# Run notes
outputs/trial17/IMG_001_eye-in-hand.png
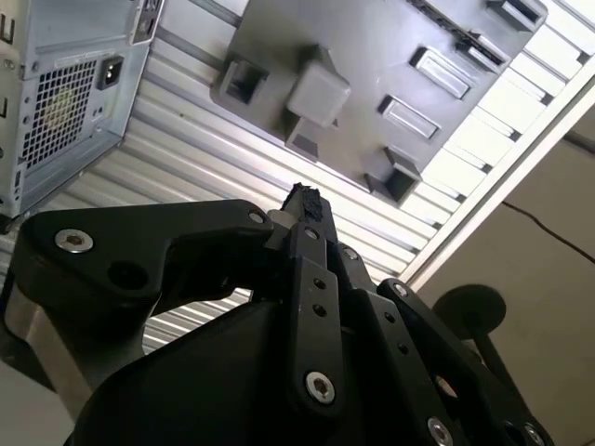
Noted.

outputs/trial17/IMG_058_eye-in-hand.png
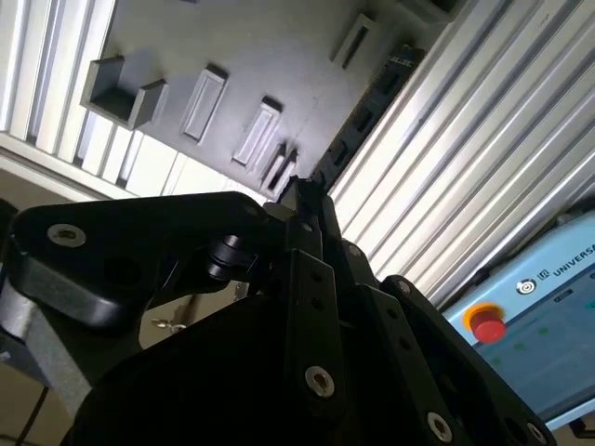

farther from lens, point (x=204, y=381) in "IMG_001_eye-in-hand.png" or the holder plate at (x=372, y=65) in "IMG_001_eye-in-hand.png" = The holder plate at (x=372, y=65) in "IMG_001_eye-in-hand.png".
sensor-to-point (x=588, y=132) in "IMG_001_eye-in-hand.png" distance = 118 centimeters.
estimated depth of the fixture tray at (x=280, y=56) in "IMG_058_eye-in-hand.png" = 27 centimeters.
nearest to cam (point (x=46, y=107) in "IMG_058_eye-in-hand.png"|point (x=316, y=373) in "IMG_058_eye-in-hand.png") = Point (x=316, y=373) in "IMG_058_eye-in-hand.png".
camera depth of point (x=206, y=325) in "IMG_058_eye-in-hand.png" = 7 centimeters.
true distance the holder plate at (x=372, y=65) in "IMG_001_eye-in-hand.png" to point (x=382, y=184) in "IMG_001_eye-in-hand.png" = 11 centimeters.
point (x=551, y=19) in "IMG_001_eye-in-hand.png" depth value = 30 centimeters.
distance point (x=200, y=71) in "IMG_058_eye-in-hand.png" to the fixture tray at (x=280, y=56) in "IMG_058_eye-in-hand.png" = 6 centimeters.
